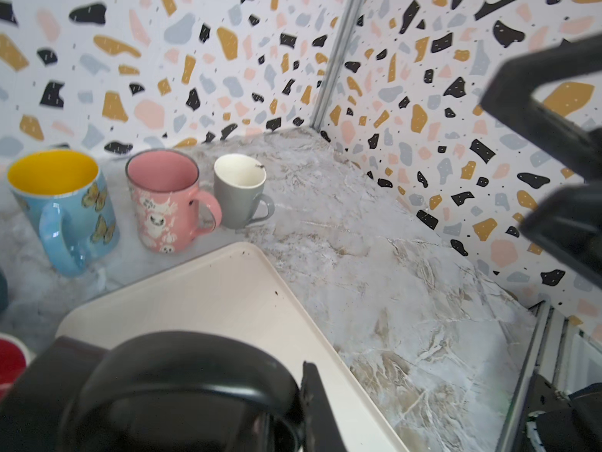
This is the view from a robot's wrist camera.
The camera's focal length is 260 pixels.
Which way in the image would the handle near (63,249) need to slide to cover the pink mug near (163,174), left or right? Return JSON.
Answer:
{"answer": "right"}
Would the camera flash's light be stronger by the time it reached the handle than at the grey mug near (239,174)? Return JSON.
Answer:
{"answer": "yes"}
If the handle stays put and the pink mug near (163,174) is nudged so they touch, which way is the pink mug near (163,174) nudged, right or left, as the camera sees it? Return JSON.
Answer:
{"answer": "left"}
Pulled directly away from the camera, would the handle lead the way ahead of the grey mug near (239,174)? Return JSON.
Answer:
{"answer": "no"}
If the robot must leave behind whichever item appears nearer the top of the photo, which of the pink mug near (163,174) or the handle does it take? Return JSON.
Answer:
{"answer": "the handle"}
